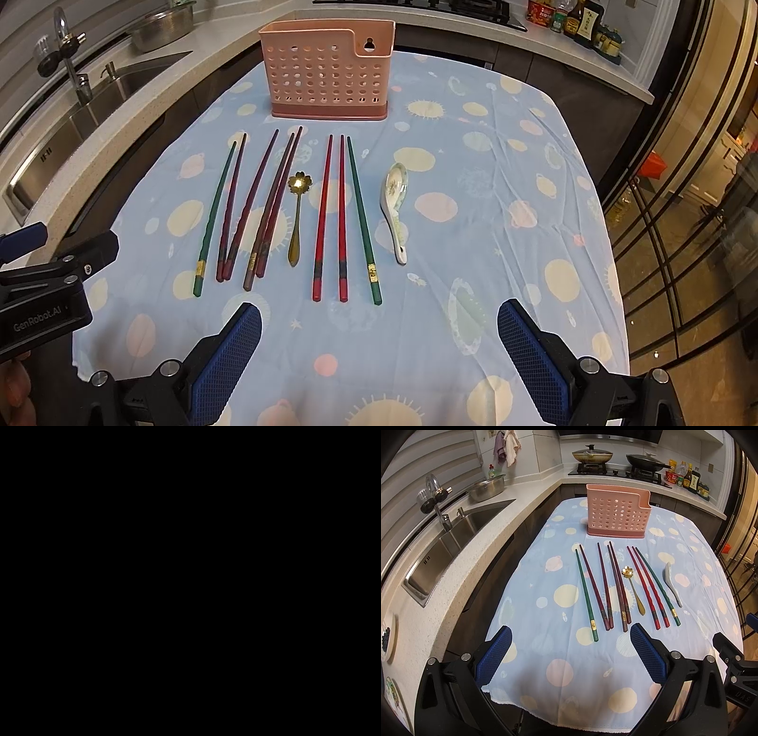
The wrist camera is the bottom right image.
> What distance is the steel sink at (x=451, y=541) from the camera at? [centimeters]
Roughly 56.1cm
> what is the distance from camera to pixel (x=636, y=503) minus the distance to pixel (x=685, y=649)
[centimeters]
Roughly 11.6cm
> From this vantage point, how far off is the green chopstick at (x=585, y=592)? [centimeters]
Roughly 29.4cm
> Let me know the depth of pixel (x=621, y=649). [centimeters]
Roughly 22.0cm
> Which is the more distant of pixel (x=545, y=691) and pixel (x=542, y=611)?
Pixel (x=542, y=611)
> Which object has the greater depth, pixel (x=651, y=598) or pixel (x=671, y=630)?
Pixel (x=651, y=598)
> Calculate the distance from the green chopstick at (x=585, y=592) to the steel sink at (x=451, y=541). [centimeters]
Roughly 75.5cm
> how far is pixel (x=671, y=630) from pixel (x=651, y=598) in real life
[centimeters]
Roughly 8.2cm
